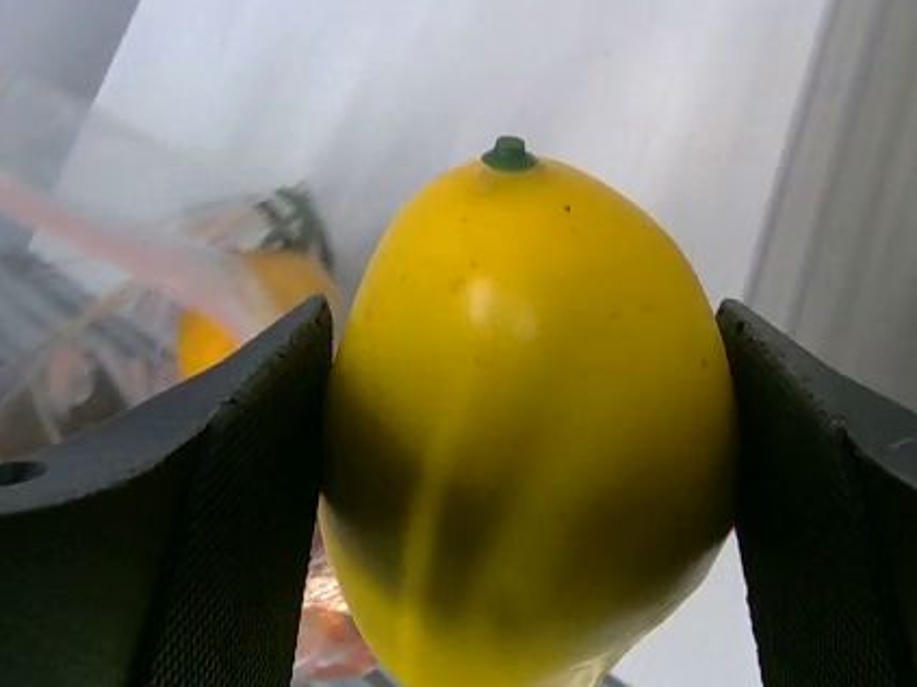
Prompt: How wide does the yellow-orange fruit measure in cm?
Response: 7.5

Prompt: How far is the yellow-orange fruit from me, looking through this camera in cm?
Response: 10.8

